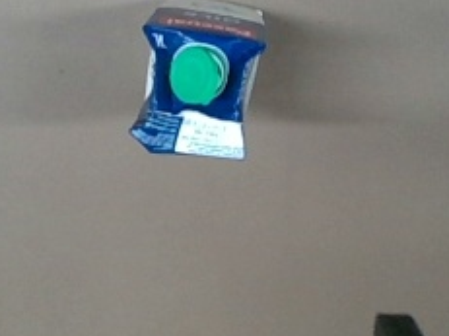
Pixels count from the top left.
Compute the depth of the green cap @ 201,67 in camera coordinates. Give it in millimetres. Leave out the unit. 415
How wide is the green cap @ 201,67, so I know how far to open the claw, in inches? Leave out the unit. 1.3
